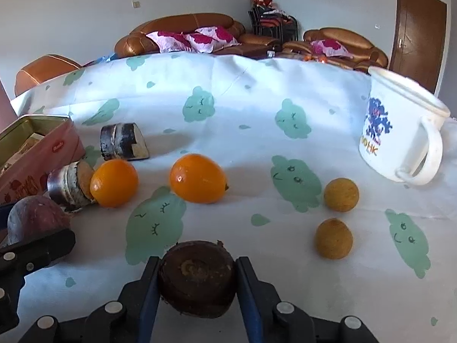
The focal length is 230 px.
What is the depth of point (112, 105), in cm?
31.8
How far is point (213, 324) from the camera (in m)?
0.115
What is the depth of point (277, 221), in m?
0.159
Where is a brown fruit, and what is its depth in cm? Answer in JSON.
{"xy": [197, 276], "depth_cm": 10.4}
